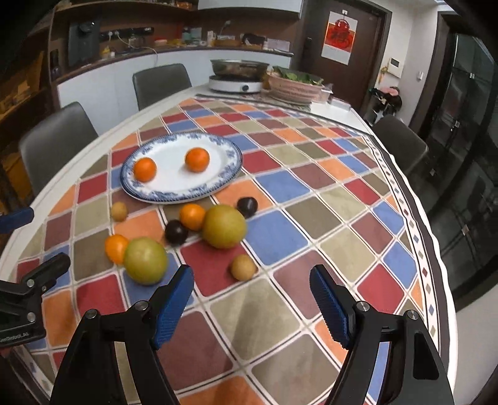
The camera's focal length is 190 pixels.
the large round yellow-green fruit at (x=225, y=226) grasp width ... 46 millimeters
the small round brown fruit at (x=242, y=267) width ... 26 millimeters
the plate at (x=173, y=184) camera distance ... 274 millimeters
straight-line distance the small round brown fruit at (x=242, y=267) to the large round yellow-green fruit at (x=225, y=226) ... 43 millimeters
